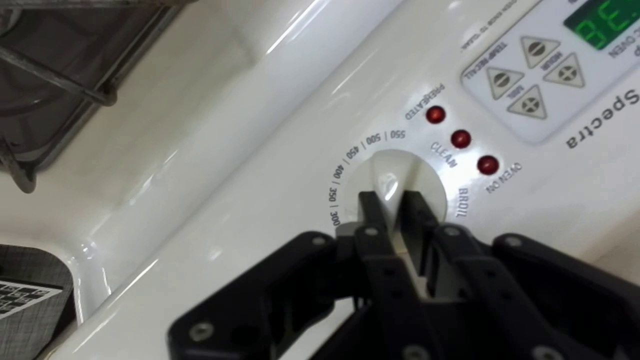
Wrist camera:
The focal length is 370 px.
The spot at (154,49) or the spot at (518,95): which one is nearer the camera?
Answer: spot at (518,95)
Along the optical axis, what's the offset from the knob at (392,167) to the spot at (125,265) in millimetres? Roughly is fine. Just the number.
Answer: 177
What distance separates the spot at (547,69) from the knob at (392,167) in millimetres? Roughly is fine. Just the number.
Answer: 85
